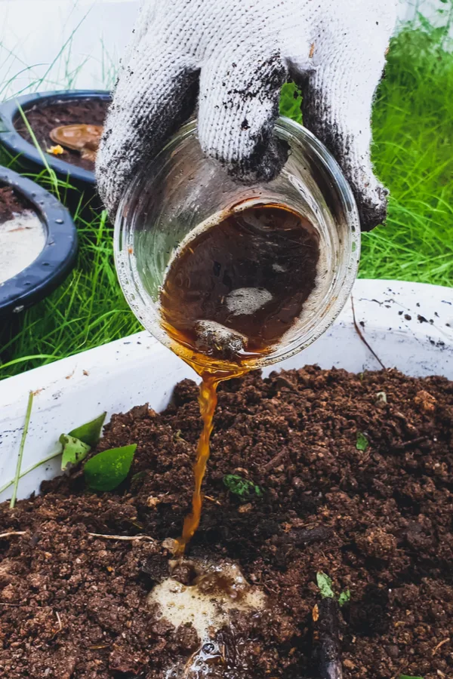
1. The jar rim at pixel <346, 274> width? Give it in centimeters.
8.7
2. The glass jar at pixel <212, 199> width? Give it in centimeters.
8.6
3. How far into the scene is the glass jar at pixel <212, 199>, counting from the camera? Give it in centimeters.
39.2
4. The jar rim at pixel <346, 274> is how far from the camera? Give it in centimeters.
36.7
